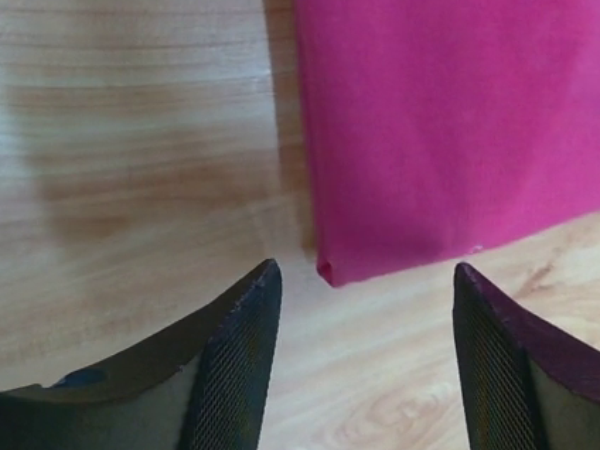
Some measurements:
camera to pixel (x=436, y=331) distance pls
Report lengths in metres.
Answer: around 0.192 m
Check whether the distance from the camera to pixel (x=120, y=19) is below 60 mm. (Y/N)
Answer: N
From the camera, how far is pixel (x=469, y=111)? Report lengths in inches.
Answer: around 5.9 in
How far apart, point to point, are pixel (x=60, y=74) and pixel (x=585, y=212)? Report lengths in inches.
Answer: around 6.9 in
